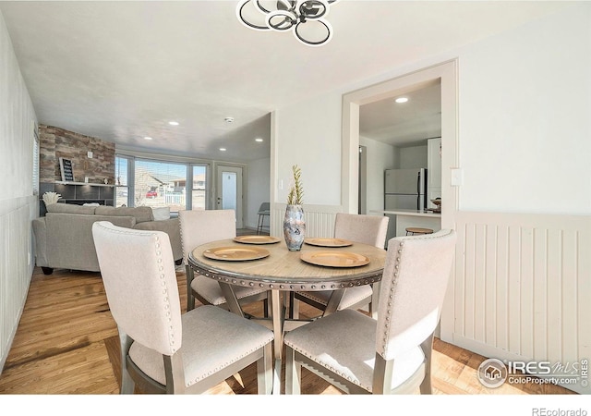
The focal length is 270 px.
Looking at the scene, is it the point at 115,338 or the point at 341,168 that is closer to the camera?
the point at 115,338

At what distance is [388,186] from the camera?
18.5 ft

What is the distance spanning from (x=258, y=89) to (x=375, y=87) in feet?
3.86

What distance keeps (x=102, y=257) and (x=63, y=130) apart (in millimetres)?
5265

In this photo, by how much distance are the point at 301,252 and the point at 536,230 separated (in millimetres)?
1437

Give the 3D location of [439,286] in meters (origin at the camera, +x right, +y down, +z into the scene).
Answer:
(0.53, 0.29, 1.02)

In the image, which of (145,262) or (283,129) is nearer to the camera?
(145,262)

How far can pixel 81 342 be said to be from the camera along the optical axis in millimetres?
1914

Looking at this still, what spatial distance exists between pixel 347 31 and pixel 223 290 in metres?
1.81

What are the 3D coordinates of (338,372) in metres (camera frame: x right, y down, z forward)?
(0.16, 0.60, 1.01)

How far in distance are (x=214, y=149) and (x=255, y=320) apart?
5350 mm

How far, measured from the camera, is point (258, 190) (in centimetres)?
848

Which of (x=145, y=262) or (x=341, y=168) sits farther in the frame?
(x=341, y=168)

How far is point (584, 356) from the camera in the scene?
1.51 m

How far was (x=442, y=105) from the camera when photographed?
2.10 m

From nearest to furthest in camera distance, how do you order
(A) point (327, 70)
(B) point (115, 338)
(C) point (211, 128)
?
(B) point (115, 338)
(A) point (327, 70)
(C) point (211, 128)

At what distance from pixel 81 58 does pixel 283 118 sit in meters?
2.01

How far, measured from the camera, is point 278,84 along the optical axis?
2.73m

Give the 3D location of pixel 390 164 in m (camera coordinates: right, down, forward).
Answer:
(2.03, -0.94, 5.88)

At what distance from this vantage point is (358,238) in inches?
83.7

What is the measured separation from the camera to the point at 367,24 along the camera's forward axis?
174 cm

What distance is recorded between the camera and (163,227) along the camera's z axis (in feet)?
11.7

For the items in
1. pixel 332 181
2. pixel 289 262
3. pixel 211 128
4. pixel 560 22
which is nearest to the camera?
pixel 289 262
